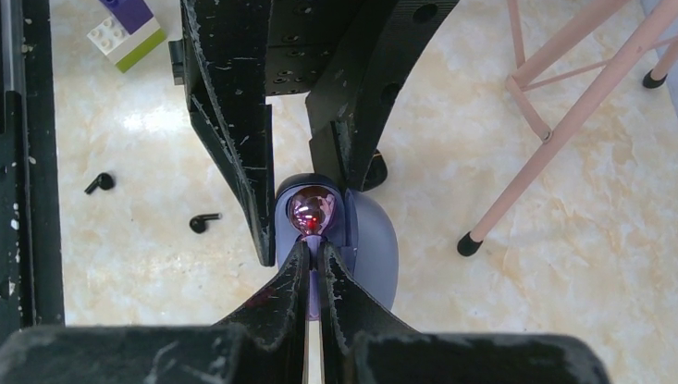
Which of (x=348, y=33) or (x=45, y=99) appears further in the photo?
(x=45, y=99)

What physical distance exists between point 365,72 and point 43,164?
16.70 inches

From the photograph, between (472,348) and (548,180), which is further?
(548,180)

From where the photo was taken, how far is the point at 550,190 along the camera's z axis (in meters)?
0.451

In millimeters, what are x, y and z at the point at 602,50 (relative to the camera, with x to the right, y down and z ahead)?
(319, -171, 492)

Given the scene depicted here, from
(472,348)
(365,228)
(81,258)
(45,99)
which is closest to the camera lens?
(472,348)

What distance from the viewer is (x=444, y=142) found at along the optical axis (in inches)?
17.72

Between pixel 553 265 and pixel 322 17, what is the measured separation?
408mm

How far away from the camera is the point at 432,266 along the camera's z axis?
0.423m

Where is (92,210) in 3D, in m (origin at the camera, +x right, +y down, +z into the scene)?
(-0.255, 0.019, 0.402)

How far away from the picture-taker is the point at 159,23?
42.1 cm

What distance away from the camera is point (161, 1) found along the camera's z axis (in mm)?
453

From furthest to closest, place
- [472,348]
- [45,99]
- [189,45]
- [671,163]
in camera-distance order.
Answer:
[671,163]
[45,99]
[189,45]
[472,348]

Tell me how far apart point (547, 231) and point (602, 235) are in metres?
0.064

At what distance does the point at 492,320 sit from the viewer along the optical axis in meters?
0.418

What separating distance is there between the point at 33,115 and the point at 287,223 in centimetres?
42.4

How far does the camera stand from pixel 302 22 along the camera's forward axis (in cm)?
13.4

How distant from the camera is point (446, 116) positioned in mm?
456

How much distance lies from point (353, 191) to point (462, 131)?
0.335m

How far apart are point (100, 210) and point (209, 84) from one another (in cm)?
35.6

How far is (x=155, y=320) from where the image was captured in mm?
388

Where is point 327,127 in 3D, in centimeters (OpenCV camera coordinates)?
(-0.5, -2.8, 17.2)
